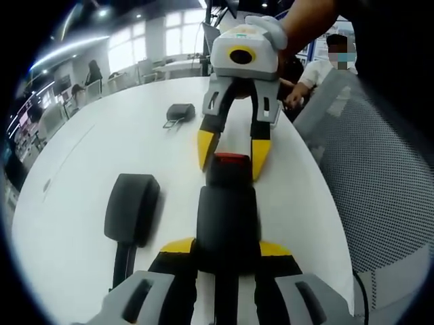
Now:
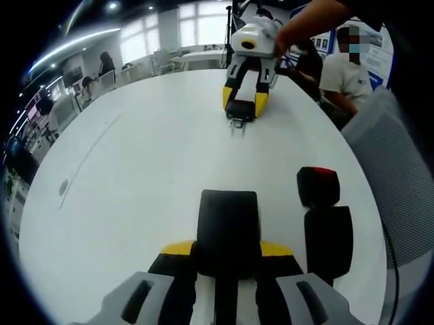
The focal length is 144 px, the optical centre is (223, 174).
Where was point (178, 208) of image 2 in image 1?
[110, 191]
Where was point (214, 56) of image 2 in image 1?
[196, 65]
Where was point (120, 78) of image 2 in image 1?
[106, 87]
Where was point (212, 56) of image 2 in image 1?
[194, 65]
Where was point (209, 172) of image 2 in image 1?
[136, 164]
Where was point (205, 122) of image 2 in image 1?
[149, 125]
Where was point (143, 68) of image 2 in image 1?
[128, 78]
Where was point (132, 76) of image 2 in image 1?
[118, 85]
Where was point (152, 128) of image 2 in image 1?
[111, 134]
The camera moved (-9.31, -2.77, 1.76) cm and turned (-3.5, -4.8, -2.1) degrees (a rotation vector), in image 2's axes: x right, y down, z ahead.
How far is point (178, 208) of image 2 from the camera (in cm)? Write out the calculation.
In image 1: (110, 191)
Lens distortion: too large to triangulate
Estimated depth ≈ 14.6 cm
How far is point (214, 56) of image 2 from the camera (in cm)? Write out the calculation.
In image 1: (196, 65)
Lens distortion: too large to triangulate
Estimated depth ≈ 151.4 cm
